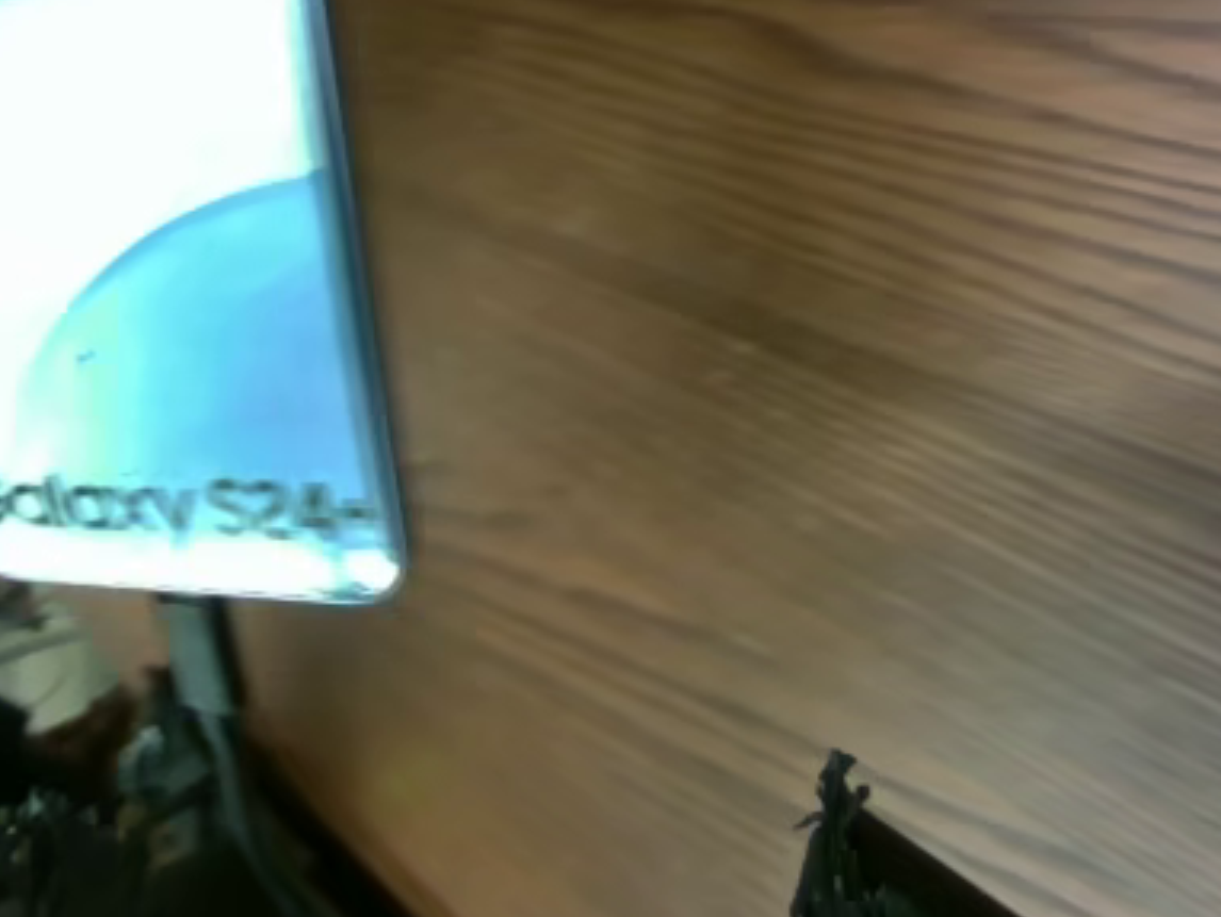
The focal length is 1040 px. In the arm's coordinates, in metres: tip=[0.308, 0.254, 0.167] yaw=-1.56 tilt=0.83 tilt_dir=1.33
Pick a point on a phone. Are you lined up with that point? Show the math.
Phone: pixel (81, 113)
Spot straight below the gripper: (1097, 503)
Error right in the image ≈ -0.067 m
Error up in the image ≈ 0.069 m
Image right, in the arm's axes = (cos(yaw), sin(yaw)) = (cos(-1.56), sin(-1.56)) = (0.011, -1.000)
Image up, in the arm's axes = (-sin(yaw), cos(yaw)) = (1.000, 0.011)
Move = error right × image right + error up × image up = -0.067 × (0.011, -1.000) + 0.069 × (1.000, 0.011) = (0.068, 0.068) m
Target = tip + move = (0.308, 0.254) + (0.068, 0.068) = (0.376, 0.322) m
Distance to move = √(0.068² + 0.068²) = 0.096 m
Lined up (within 0.02 m)? 0.096 ≥ 0.02, so no
